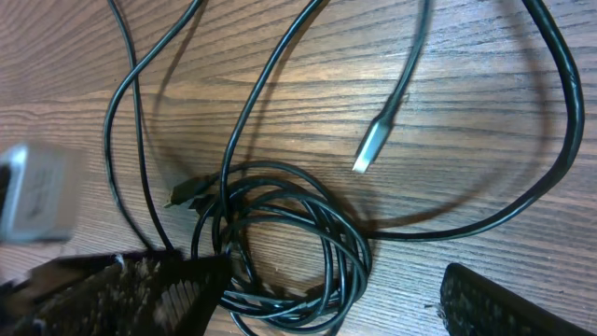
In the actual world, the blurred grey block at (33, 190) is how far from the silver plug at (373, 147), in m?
0.158 meters.
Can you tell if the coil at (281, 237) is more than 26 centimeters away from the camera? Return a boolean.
False
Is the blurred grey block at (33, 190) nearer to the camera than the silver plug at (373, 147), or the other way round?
The blurred grey block.
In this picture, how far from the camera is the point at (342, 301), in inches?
7.0 inches.
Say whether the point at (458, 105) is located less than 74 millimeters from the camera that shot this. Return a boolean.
False
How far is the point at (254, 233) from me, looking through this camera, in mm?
215 millimeters.
